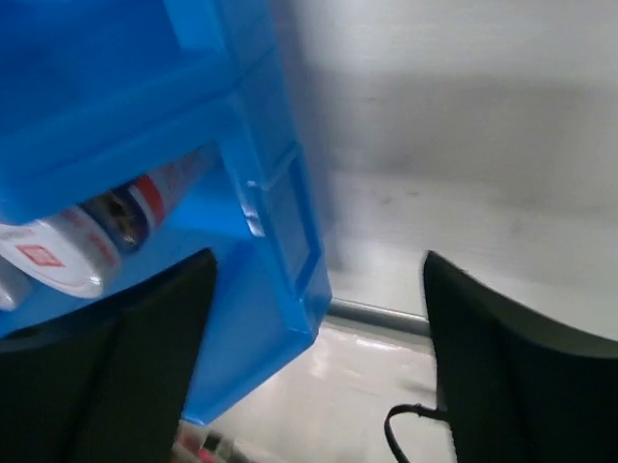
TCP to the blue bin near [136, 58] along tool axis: 3.1 centimeters
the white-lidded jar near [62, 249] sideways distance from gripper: Left by 8.8 centimeters
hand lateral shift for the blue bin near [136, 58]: Left by 5.3 centimeters
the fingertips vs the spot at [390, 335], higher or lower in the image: Higher
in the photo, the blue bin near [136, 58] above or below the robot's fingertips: Above
